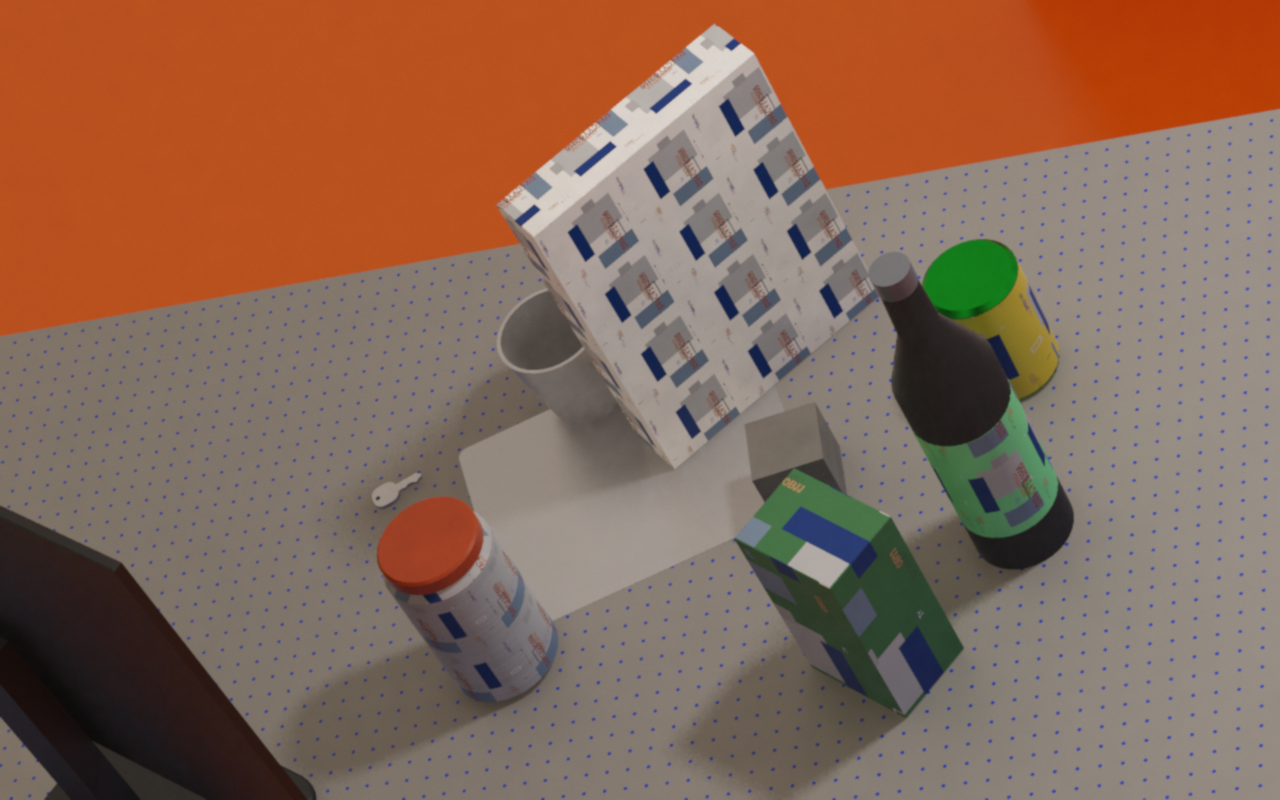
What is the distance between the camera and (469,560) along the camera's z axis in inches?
124.55

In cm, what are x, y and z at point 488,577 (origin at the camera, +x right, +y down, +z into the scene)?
(-11.0, 12.8, 318.0)

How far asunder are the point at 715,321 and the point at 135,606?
64.4cm

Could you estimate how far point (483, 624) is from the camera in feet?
10.490

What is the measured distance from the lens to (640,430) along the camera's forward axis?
10.997 feet

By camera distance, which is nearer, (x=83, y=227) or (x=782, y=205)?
(x=782, y=205)

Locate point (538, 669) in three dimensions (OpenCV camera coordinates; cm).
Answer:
(-7.5, 19.9, 325.4)

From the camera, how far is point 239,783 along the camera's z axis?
3.020 m

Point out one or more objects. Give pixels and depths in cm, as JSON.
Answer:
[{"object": "bottle", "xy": [971, 426], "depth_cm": 304.2}, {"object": "block", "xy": [793, 449], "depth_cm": 323.7}]

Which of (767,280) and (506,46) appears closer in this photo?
(767,280)

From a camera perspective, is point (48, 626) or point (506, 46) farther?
point (506, 46)

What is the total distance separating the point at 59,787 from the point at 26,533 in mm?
582

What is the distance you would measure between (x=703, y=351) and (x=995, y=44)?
1559 mm

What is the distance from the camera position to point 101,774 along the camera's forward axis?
126.28 inches

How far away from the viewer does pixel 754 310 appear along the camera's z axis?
10.852ft

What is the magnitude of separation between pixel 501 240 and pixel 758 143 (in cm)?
167.4

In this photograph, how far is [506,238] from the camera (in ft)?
16.007

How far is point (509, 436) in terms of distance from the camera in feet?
11.261
